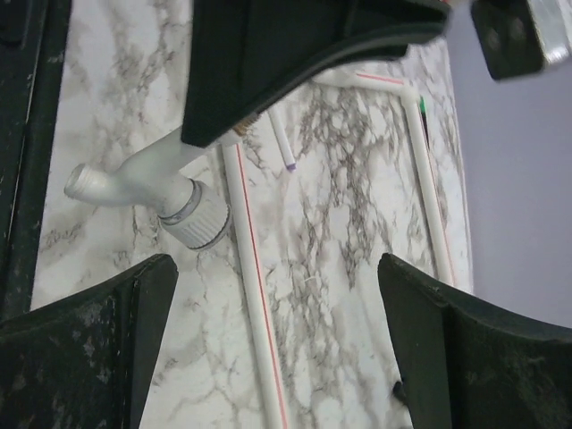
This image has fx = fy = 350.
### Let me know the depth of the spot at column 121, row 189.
18.2 cm.

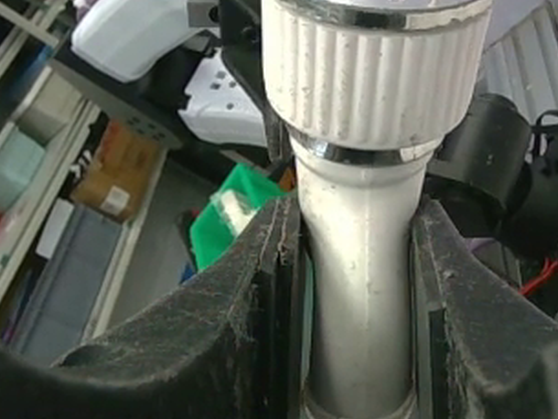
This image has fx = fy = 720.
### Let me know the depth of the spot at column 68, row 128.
254.7 cm.

